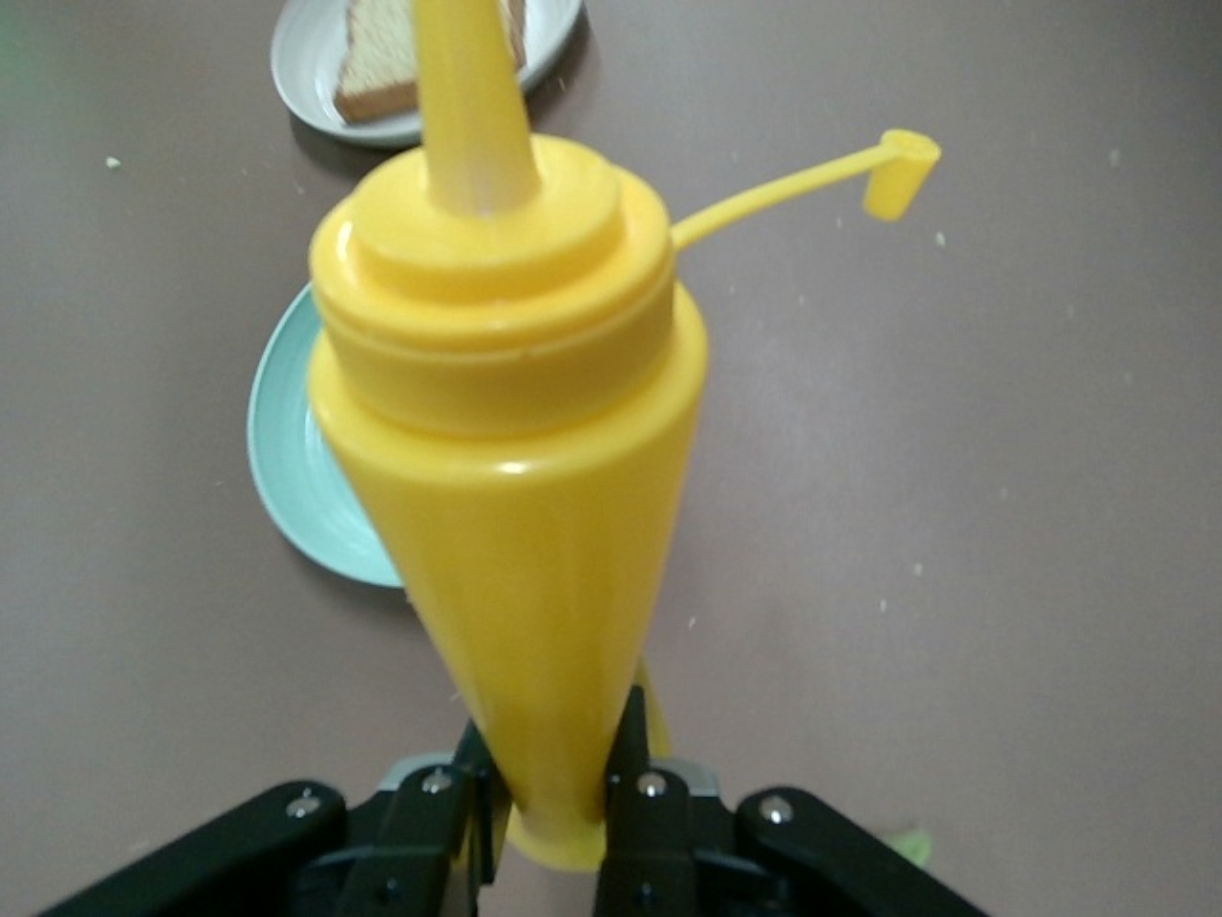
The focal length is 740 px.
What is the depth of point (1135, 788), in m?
0.242
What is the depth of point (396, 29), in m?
0.441
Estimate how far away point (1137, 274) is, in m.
0.310
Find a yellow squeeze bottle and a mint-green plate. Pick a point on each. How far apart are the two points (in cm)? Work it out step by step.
Yellow squeeze bottle: at (506, 363), depth ≈ 6.1 cm
Mint-green plate: at (302, 488), depth ≈ 33.7 cm
Offset across the image ≈ 13.6 cm
Depth offset = 33.7 − 6.1 = 27.6 cm
Total distance = √(offset across the image² + depth offset²) = √(13.6² + 27.6²) = 30.8 cm
